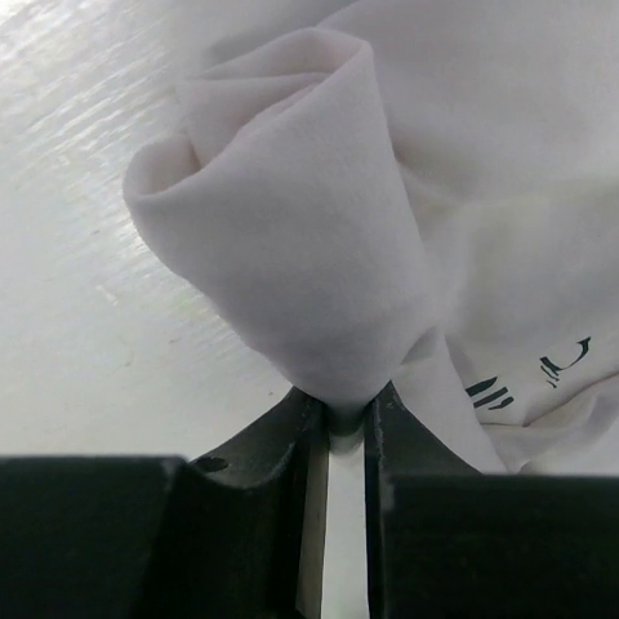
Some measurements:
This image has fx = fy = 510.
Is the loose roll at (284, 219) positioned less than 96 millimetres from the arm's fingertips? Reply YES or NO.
YES
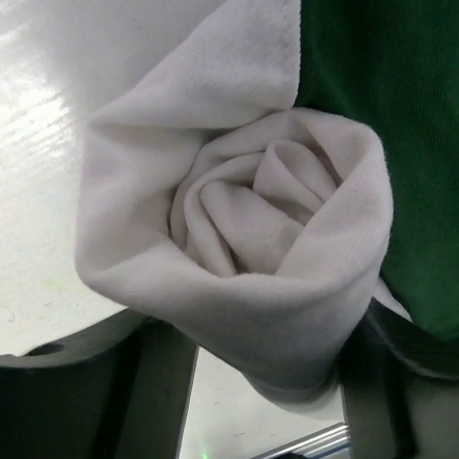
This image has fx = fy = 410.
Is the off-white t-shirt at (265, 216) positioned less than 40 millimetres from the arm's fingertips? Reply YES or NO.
NO
